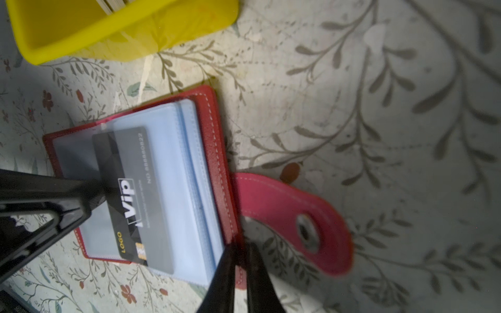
Along the tool's pointing axis, how far past the tip is the Vip credit card at 136,190? Answer: 0.7 in
lateral/vertical alignment correction for the Vip credit card at 136,190 Answer: 2.4 in left, 1.0 in up
